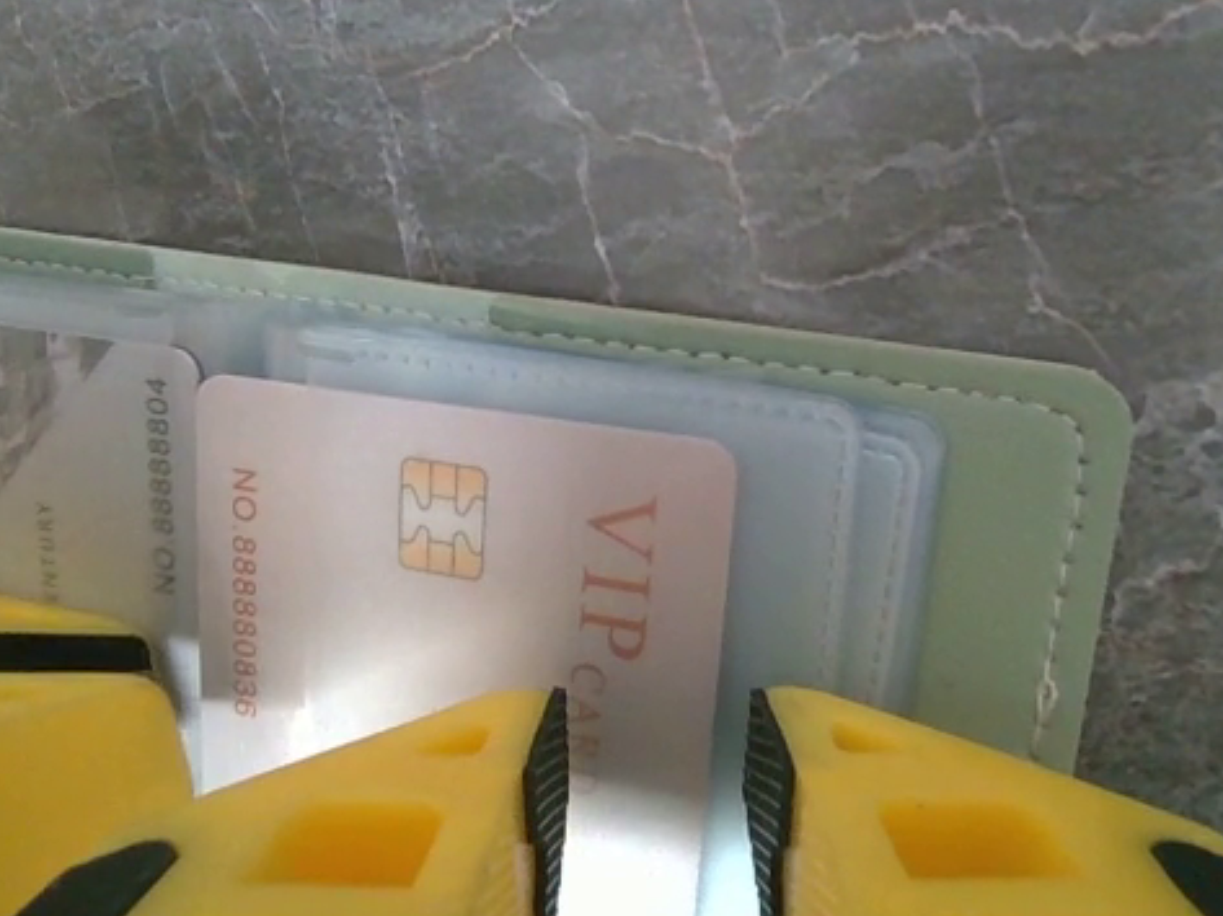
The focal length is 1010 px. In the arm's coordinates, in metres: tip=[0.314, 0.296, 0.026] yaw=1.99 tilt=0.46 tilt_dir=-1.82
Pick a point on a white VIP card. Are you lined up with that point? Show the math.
White VIP card: pixel (469, 544)
Going straight down, the gripper lands at: (668, 720)
Error right in the image: about -0.019 m
Error up in the image: about 0.015 m
Image right, in the arm's axes = (cos(yaw), sin(yaw)) = (cos(1.99), sin(1.99)) = (-0.407, 0.913)
Image up, in the arm's axes = (-sin(yaw), cos(yaw)) = (-0.913, -0.407)
Move = error right * image right + error up * image up = -0.019 * (-0.407, 0.913) + 0.015 * (-0.913, -0.407) = (-0.006, -0.023) m
Goal = tip + move = (0.314, 0.296) + (-0.006, -0.023) = (0.308, 0.273) m
Length of the move = sqrt((-0.006)^2 + (-0.023)^2) = 0.024 m
Lined up (within 0.02 m)? 0.024 >= 0.02, so no
